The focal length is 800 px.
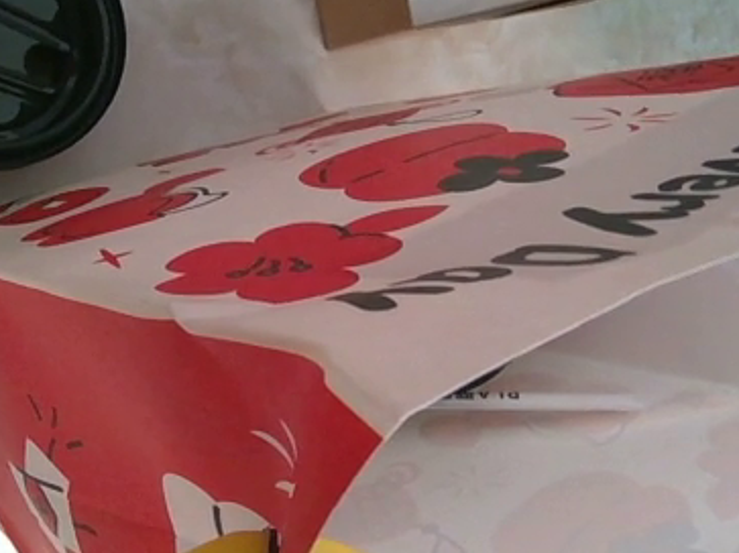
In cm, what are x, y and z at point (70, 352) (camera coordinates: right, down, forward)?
(-5.1, 1.3, 13.2)

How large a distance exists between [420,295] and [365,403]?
0.031m

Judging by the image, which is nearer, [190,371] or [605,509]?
[190,371]

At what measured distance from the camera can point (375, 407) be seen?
71 millimetres

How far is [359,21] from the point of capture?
37.7 centimetres

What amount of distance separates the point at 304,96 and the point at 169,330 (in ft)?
0.965

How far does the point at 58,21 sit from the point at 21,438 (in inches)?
6.48

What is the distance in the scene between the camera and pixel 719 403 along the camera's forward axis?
286mm

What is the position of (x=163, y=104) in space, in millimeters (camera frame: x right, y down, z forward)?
(-87, -73, 333)

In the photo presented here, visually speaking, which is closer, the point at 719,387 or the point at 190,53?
the point at 719,387

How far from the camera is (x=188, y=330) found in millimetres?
98

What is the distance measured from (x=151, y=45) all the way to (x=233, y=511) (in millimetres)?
268

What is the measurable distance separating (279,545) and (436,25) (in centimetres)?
38.8

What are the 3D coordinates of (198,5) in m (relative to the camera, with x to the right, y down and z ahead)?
(-0.074, -0.117, 0.341)

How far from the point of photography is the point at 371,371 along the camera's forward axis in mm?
78

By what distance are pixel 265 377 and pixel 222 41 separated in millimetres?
292

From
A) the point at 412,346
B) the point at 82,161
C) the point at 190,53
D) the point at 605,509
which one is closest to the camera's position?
the point at 412,346

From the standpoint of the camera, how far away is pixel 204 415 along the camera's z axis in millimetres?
101

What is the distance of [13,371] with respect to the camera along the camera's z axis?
164 millimetres

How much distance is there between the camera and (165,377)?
0.348 feet

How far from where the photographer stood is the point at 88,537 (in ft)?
0.516

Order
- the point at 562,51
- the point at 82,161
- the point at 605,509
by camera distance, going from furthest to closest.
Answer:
1. the point at 562,51
2. the point at 82,161
3. the point at 605,509
